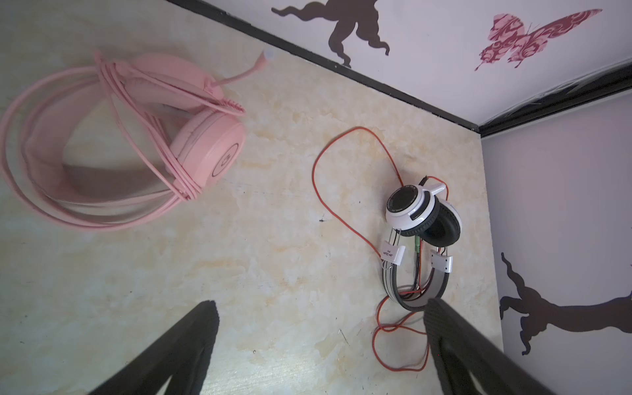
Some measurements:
The picture puts the spot at pixel (x=474, y=220) at a depth of 24 inches.
The picture puts the spot at pixel (x=72, y=94) at a depth of 10 inches.
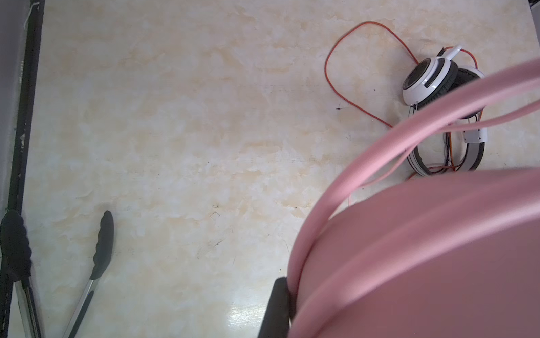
The picture puts the spot at pixel (x=278, y=83) at a depth of 18 inches.
The picture puts the spot at pixel (x=144, y=20) at a depth of 18 inches.
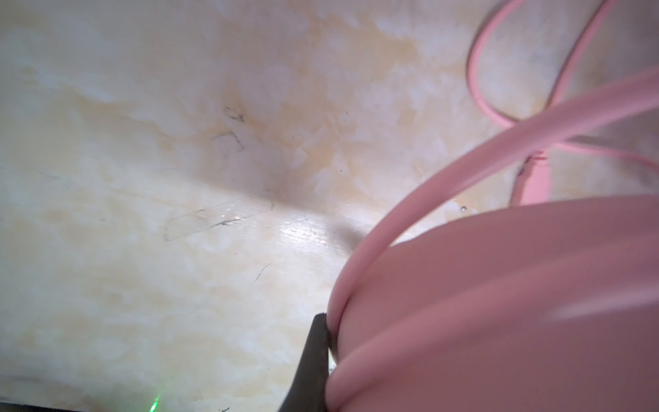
The picture puts the spot at pixel (x=96, y=253) at a depth of 6 inches.
The picture puts the spot at pixel (x=285, y=321) at a depth of 7 inches.
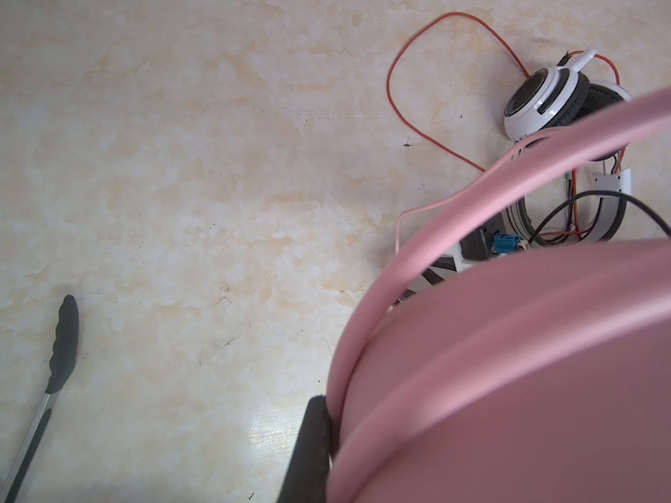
The picture puts the spot at pixel (x=433, y=131) at a depth of 18 inches.
The picture puts the spot at pixel (x=290, y=117) at a depth of 17 inches.
